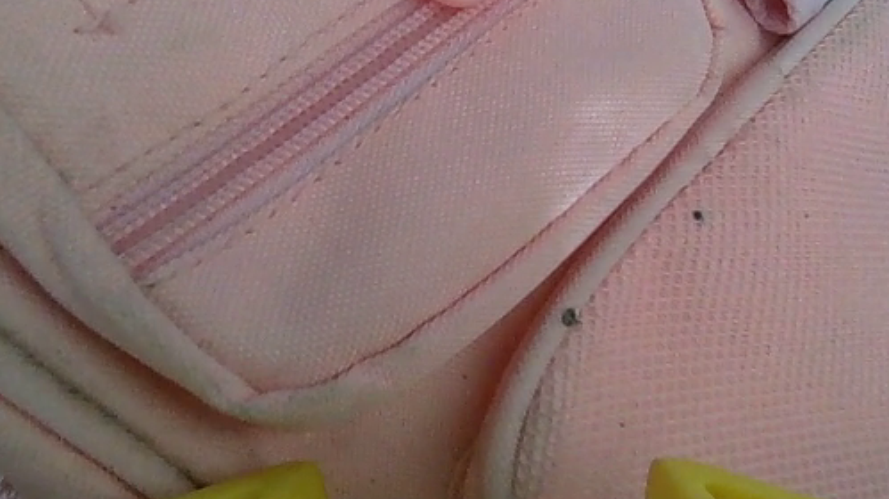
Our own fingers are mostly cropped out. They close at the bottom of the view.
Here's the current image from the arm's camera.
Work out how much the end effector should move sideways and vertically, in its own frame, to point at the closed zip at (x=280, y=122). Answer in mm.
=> Shift 25 millimetres left and 47 millimetres up.
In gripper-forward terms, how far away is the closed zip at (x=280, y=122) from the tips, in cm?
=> Around 1.3 centimetres forward.
